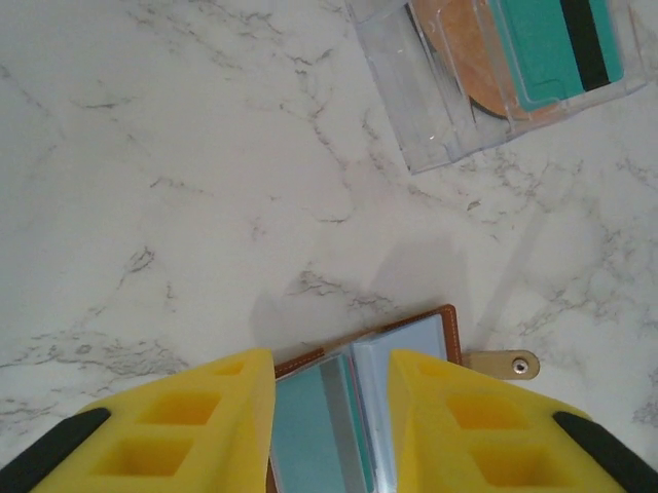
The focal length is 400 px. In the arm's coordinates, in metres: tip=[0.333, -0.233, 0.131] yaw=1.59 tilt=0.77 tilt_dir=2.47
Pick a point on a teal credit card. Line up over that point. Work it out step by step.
Teal credit card: at (560, 48)
Where the gripper would land: (204, 313)
Offset right in the picture ≈ 0.175 m
Offset up in the picture ≈ 0.149 m
Picture right, in the arm's axes = (cos(yaw), sin(yaw)) = (cos(1.59), sin(1.59)) = (-0.019, 1.000)
Picture up, in the arm's axes = (-sin(yaw), cos(yaw)) = (-1.000, -0.019)
Move = offset right × picture right + offset up × picture up = 0.175 × (-0.019, 1.000) + 0.149 × (-1.000, -0.019) = (-0.152, 0.172) m
Target = tip + move = (0.333, -0.233) + (-0.152, 0.172) = (0.181, -0.061) m
Length of the move = √((-0.152)² + 0.172²) = 0.230 m
Already lined up (within 0.02 m)? 0.230 ≥ 0.02, so no
